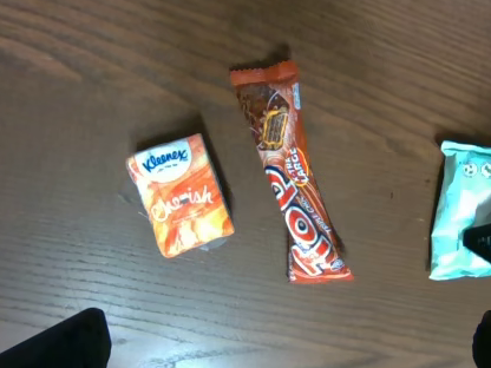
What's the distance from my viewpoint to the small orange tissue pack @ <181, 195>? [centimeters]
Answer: Approx. 25.7 centimeters.
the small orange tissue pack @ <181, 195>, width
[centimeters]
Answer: Approx. 5.2 centimeters.
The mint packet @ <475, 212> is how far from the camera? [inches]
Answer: Approx. 13.2 inches.
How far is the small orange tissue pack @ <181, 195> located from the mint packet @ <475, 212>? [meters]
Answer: Approx. 0.249 meters.
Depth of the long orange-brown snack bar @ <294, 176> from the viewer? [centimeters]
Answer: Approx. 28.8 centimeters.
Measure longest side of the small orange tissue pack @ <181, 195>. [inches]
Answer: Approx. 2.9 inches.
